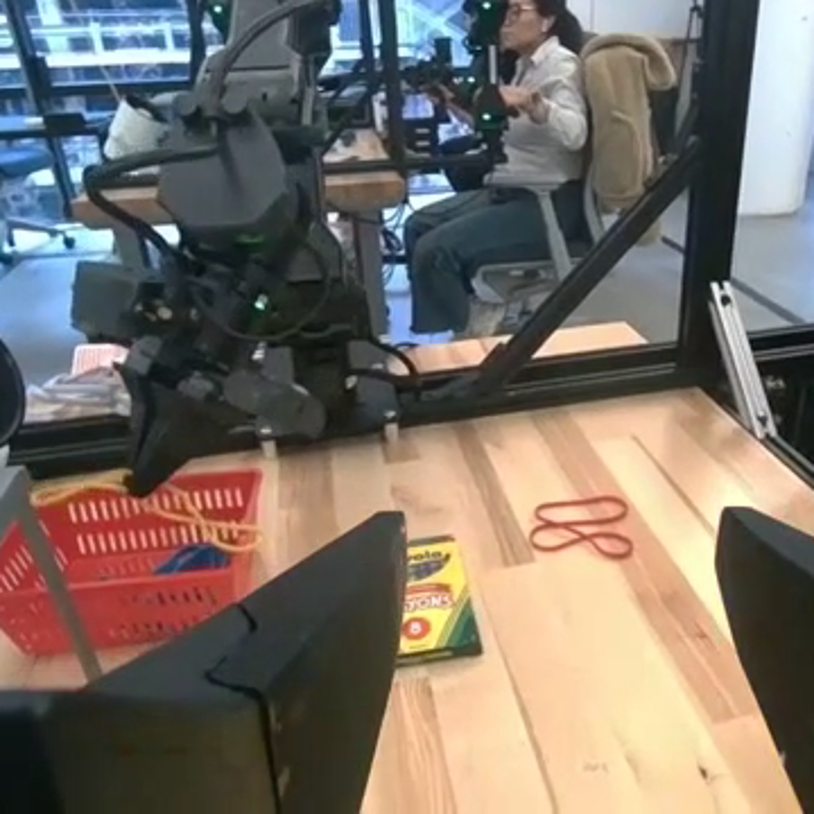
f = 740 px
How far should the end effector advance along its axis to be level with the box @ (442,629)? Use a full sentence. The along-axis distance from the fingertips to the box @ (442,629) works out to 26.9 centimeters.
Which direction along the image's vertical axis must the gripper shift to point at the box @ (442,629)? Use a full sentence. For the fingers to point right at the box @ (442,629), the wrist-cam view says move down.
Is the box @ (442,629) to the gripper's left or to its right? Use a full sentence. To center on the box @ (442,629), the arm must translate left.
